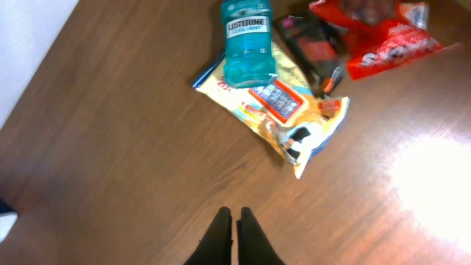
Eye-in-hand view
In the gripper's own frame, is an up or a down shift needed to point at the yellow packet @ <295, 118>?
down
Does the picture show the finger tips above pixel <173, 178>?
no
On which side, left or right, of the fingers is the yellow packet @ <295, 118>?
right
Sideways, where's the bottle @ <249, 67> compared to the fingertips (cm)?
right by 2.0 cm
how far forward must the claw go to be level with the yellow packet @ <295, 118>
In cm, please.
roughly 23.5 cm
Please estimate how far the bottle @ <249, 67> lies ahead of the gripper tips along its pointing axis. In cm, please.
roughly 26.7 cm
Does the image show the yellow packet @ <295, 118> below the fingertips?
no
